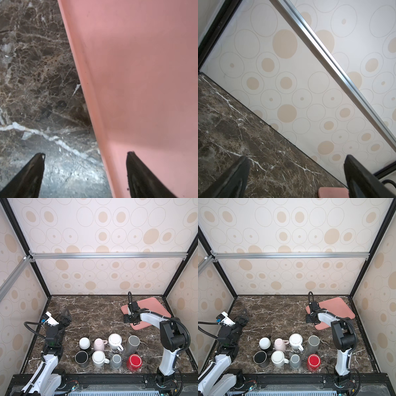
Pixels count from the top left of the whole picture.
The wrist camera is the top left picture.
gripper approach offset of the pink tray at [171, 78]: 44 mm
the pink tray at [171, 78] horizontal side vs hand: Right
